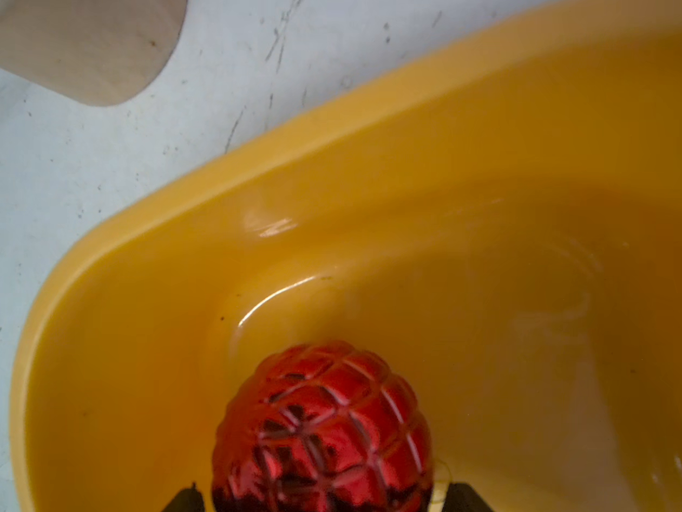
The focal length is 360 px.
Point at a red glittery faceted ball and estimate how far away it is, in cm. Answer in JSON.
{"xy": [321, 460], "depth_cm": 7.6}
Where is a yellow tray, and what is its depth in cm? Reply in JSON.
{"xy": [451, 246], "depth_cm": 11.0}
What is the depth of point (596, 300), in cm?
10.0
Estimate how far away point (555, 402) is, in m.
0.105
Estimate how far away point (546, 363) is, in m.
0.105
